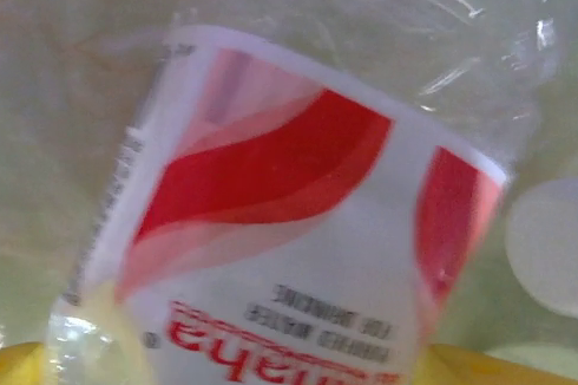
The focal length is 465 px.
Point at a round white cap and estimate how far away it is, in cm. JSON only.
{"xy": [559, 245], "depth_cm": 10.6}
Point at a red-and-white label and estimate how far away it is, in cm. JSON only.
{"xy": [285, 251], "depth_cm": 5.0}
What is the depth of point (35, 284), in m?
0.115
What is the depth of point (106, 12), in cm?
10.9
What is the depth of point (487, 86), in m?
0.131
